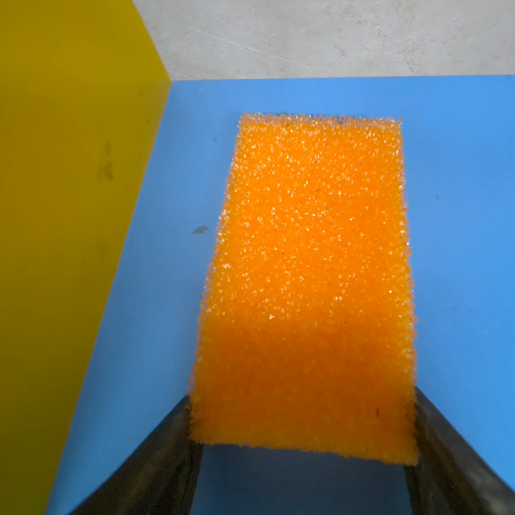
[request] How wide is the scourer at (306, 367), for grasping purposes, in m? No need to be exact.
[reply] 0.07
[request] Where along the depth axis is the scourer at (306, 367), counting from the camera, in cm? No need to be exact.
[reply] 8
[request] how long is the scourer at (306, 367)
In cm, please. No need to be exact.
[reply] 11
